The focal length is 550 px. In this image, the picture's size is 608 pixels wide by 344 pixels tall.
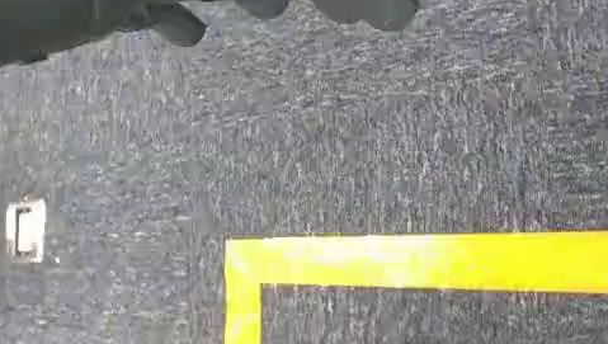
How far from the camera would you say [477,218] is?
1.902ft

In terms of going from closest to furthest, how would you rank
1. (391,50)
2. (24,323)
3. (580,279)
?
(580,279) → (391,50) → (24,323)

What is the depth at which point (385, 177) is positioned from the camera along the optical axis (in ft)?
2.094

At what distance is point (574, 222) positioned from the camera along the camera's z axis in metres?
0.535

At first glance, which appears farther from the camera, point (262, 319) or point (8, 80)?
point (8, 80)

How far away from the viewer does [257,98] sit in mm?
749

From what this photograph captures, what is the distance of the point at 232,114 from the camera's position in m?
0.766

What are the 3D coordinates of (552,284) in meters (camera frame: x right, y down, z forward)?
(0.242, 0.111, 0.535)

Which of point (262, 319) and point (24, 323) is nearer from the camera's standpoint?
point (262, 319)

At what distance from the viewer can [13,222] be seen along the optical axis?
98.4 centimetres

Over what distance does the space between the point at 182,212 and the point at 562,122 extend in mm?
507

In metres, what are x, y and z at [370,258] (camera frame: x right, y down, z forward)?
(0.076, 0.101, 0.633)

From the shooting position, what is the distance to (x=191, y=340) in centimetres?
75.0

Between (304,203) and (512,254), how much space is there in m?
0.252

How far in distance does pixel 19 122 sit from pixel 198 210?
1.580ft

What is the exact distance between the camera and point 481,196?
1.907 feet

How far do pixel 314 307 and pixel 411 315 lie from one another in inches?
4.85

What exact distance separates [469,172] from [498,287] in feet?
0.409

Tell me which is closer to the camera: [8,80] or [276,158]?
[276,158]

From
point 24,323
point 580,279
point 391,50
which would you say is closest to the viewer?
point 580,279

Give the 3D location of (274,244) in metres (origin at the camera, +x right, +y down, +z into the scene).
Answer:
(-0.039, 0.094, 0.701)

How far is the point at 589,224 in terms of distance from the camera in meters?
0.528

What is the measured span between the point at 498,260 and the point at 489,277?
19 millimetres
